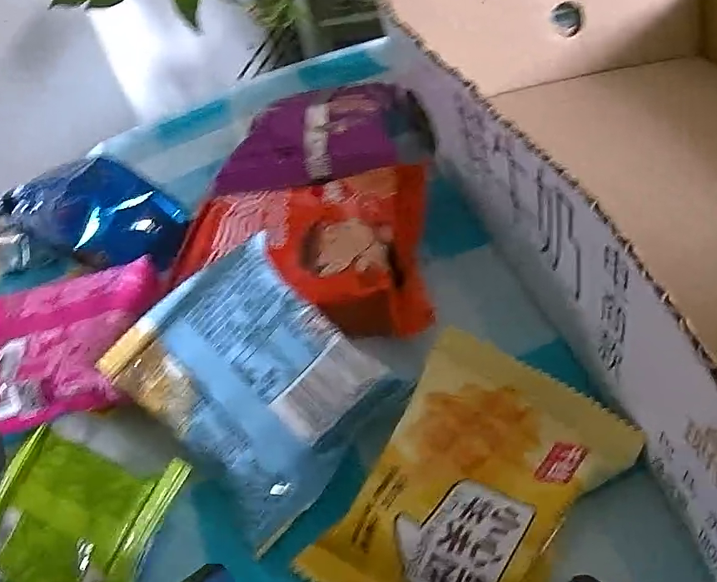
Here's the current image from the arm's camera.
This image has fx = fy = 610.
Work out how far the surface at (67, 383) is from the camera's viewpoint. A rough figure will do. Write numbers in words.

eight inches

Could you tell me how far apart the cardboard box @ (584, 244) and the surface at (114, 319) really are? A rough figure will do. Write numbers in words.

six inches

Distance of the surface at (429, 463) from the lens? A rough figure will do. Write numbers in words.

six inches

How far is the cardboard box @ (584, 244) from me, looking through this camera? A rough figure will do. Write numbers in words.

six inches

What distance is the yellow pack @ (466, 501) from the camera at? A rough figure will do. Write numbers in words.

six inches

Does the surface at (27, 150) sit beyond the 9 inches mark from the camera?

yep

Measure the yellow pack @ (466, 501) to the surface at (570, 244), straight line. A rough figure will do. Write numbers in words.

three inches

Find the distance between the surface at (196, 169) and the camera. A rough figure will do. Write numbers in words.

fourteen inches

